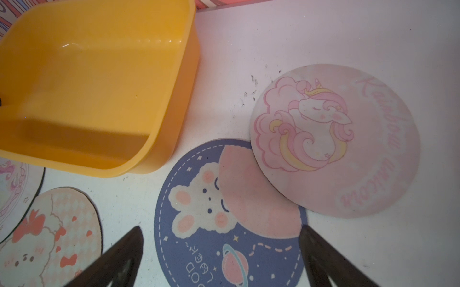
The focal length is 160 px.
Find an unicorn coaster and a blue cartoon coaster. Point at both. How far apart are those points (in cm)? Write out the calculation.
Unicorn coaster: pixel (336, 140), depth ≈ 19.2 cm
Blue cartoon coaster: pixel (227, 224), depth ≈ 18.5 cm
Gap in the image plane ≈ 15.9 cm
Depth gap = 19.2 − 18.5 = 0.7 cm
Straight-line distance = √(gap in the image plane² + depth gap²) = √(15.9² + 0.7²) = 15.9 cm
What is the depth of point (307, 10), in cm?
26.4
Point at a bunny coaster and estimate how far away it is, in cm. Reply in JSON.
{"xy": [53, 245], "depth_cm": 21.6}
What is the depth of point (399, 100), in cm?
19.3
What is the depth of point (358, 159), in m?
0.181
